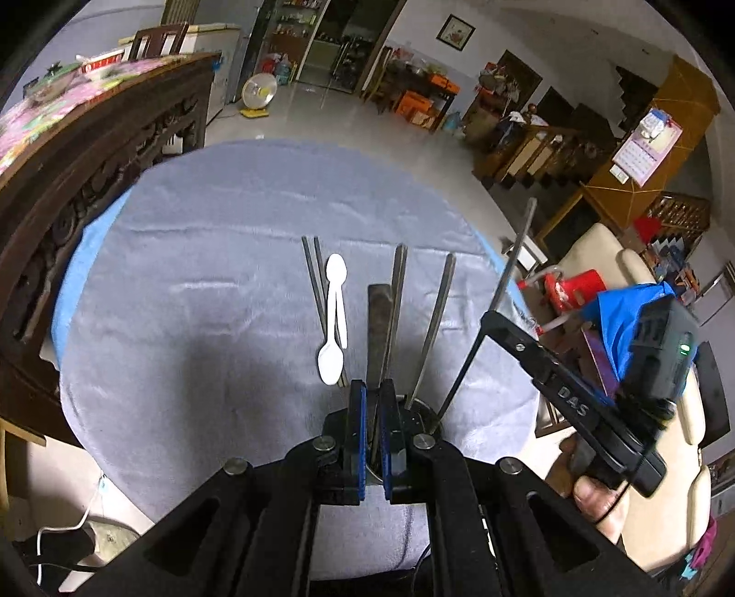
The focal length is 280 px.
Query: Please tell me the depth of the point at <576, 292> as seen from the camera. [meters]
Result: 1.40 meters
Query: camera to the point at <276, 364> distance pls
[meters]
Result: 0.31 meters
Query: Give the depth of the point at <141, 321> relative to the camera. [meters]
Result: 0.26 meters
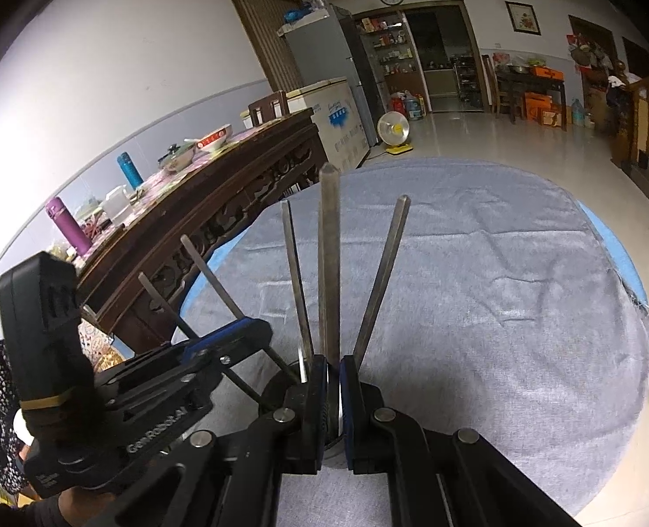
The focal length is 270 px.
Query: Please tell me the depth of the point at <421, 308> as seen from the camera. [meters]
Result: 0.33 meters
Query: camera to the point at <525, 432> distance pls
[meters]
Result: 0.17 meters
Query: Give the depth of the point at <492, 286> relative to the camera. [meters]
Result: 0.32 meters
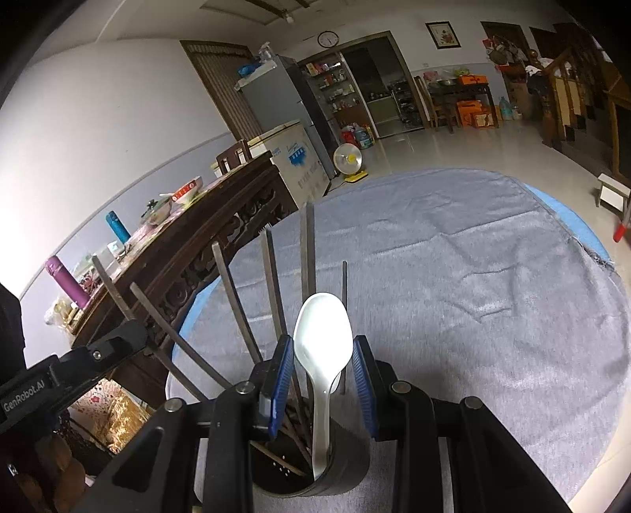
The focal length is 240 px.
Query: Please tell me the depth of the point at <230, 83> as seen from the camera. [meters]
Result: 2.13 meters
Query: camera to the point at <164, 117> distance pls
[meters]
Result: 1.40 meters
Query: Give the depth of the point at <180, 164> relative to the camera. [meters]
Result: 1.59 meters
